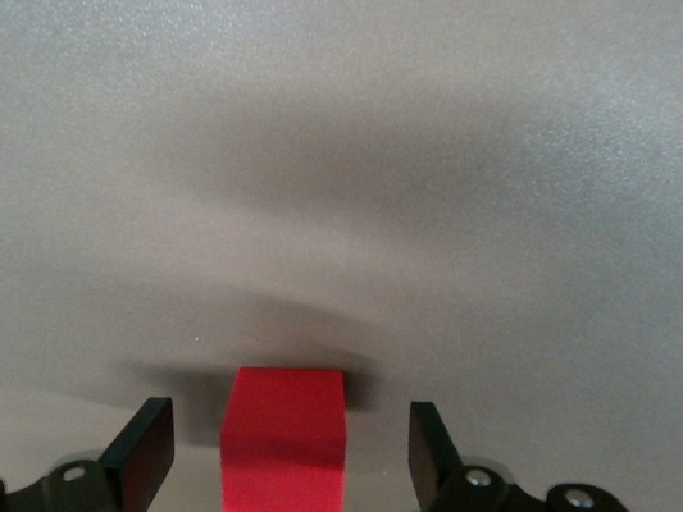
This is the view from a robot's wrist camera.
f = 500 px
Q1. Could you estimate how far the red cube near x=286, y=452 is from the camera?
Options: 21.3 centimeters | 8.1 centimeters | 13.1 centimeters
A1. 13.1 centimeters

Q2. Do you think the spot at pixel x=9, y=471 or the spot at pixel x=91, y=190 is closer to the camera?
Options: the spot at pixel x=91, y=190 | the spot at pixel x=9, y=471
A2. the spot at pixel x=91, y=190

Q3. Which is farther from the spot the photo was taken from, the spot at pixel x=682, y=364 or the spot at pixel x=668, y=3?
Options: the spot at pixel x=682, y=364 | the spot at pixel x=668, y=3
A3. the spot at pixel x=682, y=364

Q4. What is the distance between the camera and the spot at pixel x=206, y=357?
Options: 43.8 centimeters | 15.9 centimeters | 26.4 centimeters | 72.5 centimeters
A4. 15.9 centimeters

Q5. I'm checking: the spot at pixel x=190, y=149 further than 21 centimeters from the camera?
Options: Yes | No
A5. No

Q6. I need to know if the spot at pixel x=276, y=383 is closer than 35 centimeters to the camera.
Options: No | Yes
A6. Yes

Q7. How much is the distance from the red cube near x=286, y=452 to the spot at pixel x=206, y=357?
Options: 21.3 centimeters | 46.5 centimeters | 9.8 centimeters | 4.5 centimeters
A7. 4.5 centimeters

